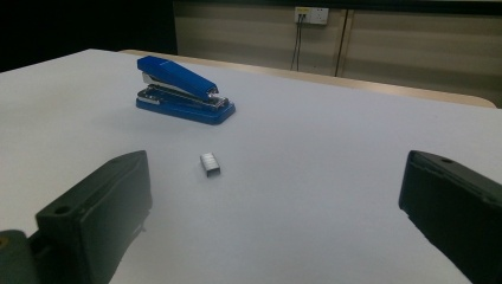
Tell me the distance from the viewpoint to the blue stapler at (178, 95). 0.323 m
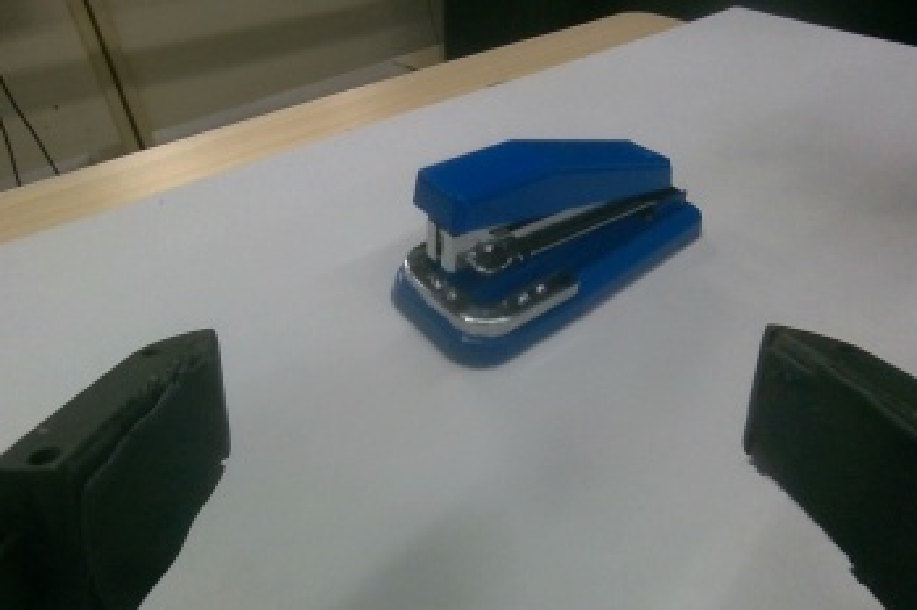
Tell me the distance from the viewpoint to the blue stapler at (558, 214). 0.209 m
